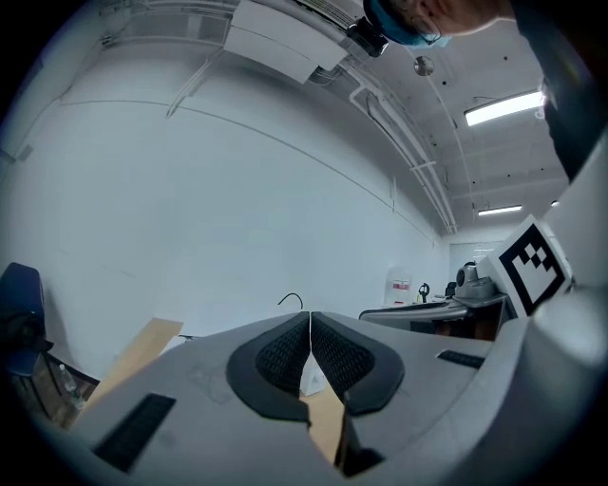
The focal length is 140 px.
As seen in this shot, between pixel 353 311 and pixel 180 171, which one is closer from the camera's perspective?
pixel 180 171

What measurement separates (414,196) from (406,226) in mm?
962

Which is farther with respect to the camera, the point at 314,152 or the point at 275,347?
the point at 314,152

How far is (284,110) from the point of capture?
100.5cm

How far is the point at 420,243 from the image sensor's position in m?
2.394

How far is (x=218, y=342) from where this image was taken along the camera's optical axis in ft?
0.198

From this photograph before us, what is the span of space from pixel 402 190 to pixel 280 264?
7.756 feet

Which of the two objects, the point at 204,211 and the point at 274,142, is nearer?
the point at 204,211

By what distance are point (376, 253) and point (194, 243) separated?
5.355ft

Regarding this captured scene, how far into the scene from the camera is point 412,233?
218.3cm

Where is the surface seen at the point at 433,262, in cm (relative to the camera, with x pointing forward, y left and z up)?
(297.6, -332.5, -51.3)

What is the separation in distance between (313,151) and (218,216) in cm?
96.3

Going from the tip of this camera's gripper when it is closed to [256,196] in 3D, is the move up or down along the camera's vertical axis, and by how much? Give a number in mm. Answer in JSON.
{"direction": "up", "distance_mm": 344}

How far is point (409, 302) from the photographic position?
1440mm

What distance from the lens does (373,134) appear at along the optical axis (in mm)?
1759

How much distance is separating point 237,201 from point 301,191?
0.469m

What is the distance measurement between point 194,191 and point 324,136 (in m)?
1.255

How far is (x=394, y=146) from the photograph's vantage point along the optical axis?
1.379 meters

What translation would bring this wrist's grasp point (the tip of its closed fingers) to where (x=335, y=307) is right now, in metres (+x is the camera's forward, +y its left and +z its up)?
(1.030, -0.250, -0.492)

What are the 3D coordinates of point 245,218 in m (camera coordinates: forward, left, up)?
(0.817, 0.358, 0.144)

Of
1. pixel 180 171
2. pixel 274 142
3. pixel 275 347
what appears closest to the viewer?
pixel 275 347

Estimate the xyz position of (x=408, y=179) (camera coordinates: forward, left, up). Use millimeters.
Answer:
(2312, -2019, 1229)

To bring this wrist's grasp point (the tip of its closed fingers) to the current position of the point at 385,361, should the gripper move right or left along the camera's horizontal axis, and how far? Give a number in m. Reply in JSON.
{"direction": "right", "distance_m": 0.026}

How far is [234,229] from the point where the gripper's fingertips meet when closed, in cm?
79.9

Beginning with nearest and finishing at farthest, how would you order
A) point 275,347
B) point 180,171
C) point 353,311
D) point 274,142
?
1. point 275,347
2. point 180,171
3. point 274,142
4. point 353,311

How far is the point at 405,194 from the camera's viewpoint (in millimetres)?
2116

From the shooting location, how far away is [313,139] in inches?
45.46
